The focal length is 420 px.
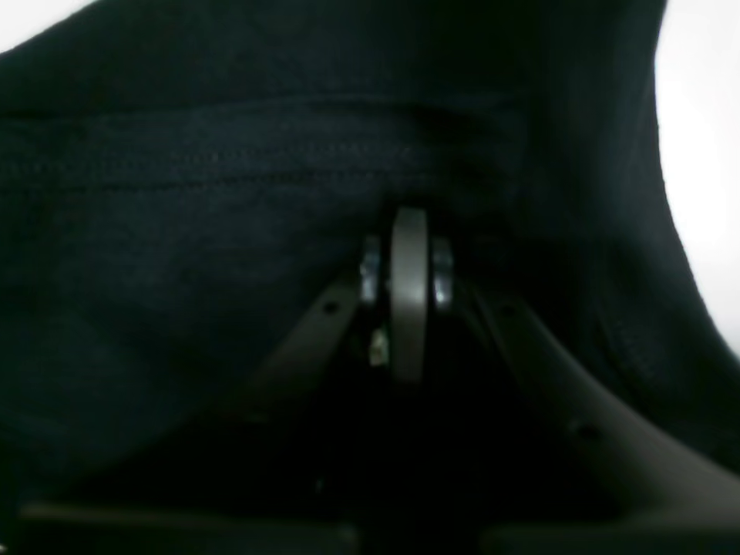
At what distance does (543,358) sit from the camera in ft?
0.227

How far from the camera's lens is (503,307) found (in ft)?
0.272

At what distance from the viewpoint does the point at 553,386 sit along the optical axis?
0.207 feet

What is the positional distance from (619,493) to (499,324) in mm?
37

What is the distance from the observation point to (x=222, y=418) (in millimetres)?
62

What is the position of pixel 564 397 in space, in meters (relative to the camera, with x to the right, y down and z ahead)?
(0.029, 0.018, 0.061)

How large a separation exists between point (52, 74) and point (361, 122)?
84 mm

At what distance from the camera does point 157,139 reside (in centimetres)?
12.4

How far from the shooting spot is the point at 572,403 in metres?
0.060

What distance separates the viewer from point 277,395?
67mm

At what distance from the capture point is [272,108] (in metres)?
0.118

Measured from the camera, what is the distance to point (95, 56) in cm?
11.9

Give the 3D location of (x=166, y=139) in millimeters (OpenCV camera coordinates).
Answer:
(-56, -38, 124)

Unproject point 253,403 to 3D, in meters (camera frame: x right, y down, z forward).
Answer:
(-0.017, 0.019, 0.065)
